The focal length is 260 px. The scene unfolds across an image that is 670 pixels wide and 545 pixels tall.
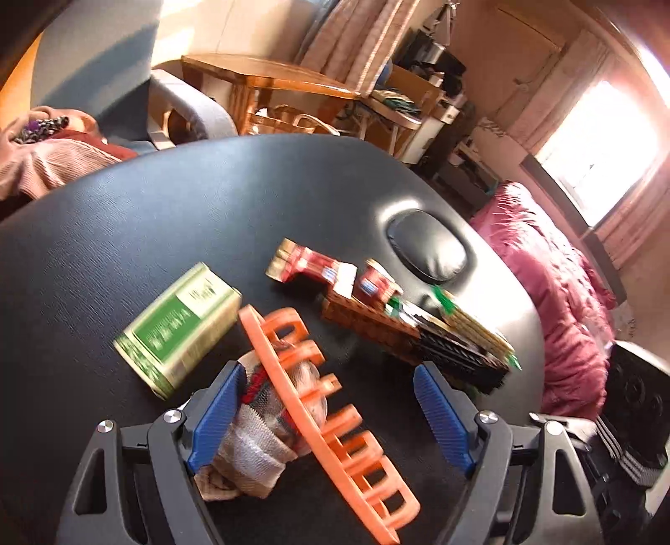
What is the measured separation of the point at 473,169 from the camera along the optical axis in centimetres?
184.4

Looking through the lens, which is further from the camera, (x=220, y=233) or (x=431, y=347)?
(x=220, y=233)

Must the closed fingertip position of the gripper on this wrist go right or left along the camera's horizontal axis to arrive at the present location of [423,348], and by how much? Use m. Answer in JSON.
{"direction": "right", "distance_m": 0.064}

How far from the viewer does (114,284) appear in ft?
0.429

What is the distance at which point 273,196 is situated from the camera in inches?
9.63

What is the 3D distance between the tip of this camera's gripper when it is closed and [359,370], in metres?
0.053

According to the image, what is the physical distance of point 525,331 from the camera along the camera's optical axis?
324mm

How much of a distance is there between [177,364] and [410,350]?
0.142m

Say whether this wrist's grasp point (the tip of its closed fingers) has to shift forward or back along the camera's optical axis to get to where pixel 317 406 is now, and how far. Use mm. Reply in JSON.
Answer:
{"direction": "back", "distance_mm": 27}

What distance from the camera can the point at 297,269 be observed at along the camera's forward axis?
18.2 cm

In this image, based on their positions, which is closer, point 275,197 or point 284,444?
point 284,444

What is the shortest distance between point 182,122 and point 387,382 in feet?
3.826

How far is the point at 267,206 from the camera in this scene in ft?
0.760

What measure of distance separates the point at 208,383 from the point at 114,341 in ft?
0.223

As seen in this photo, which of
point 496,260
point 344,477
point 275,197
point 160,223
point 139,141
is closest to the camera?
point 344,477

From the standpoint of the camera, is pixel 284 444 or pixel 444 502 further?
pixel 444 502

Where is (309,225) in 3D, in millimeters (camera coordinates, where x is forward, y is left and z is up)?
(240, 19, 64)

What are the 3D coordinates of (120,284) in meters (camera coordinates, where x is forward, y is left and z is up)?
(0.133, 0.143, 0.006)

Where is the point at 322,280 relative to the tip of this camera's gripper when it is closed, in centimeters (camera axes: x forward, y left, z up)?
(5.2, 0.5, 4.4)

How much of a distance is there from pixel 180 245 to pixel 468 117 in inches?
103.96

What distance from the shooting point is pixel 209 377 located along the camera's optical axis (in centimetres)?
13.2

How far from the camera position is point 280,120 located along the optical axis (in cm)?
67.8

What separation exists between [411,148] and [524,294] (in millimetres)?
1670

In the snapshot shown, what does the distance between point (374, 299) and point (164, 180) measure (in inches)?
8.92

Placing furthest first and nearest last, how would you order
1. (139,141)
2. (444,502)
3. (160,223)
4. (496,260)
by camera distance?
(139,141) > (496,260) > (160,223) > (444,502)

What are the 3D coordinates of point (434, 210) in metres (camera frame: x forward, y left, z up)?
(0.403, -0.181, 0.143)

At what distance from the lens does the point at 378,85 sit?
1114mm
